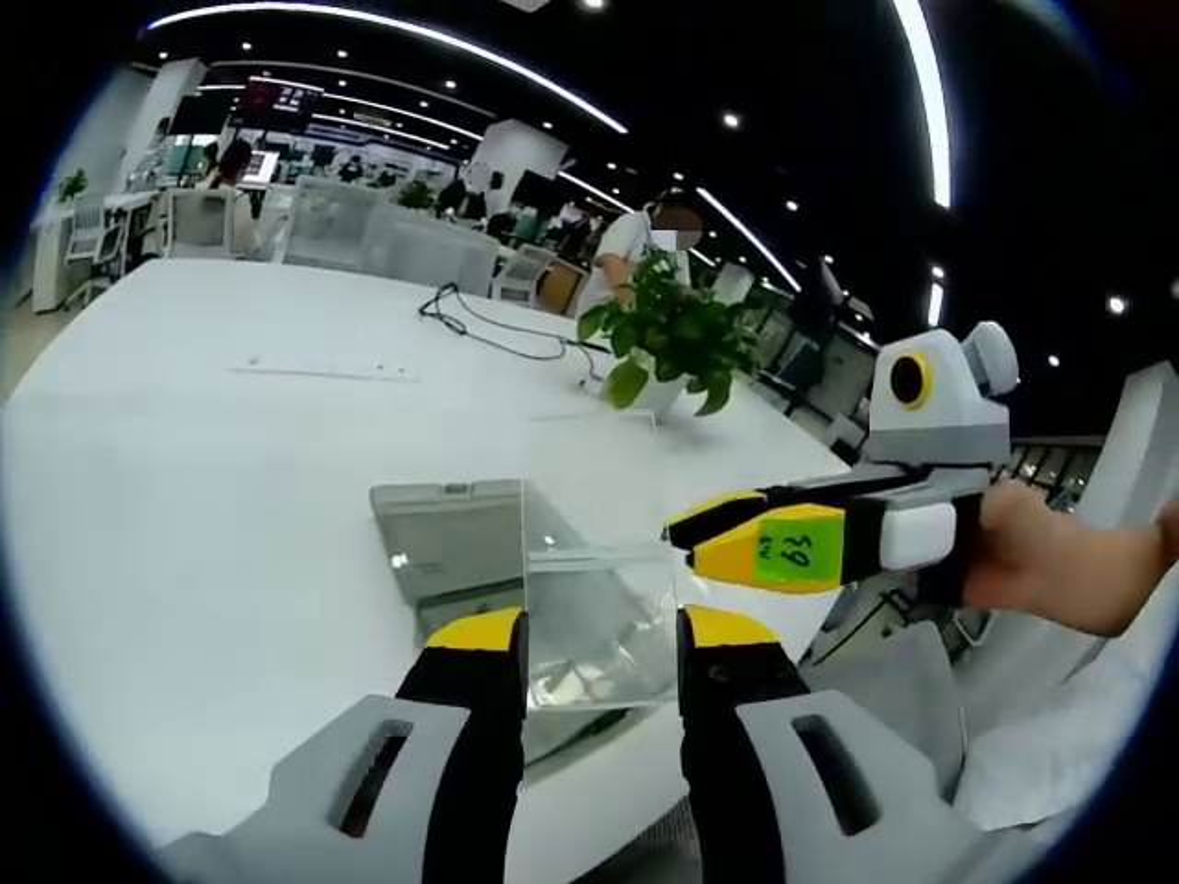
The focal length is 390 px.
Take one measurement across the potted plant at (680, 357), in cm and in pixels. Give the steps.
Physical span ≈ 28.2 cm
Edge pixels: (612, 302), (728, 396)
Span in the image = √((728 − 612)² + (396 − 302)²) = 149 px
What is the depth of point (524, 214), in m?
3.347
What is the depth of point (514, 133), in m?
4.168
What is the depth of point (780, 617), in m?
0.394
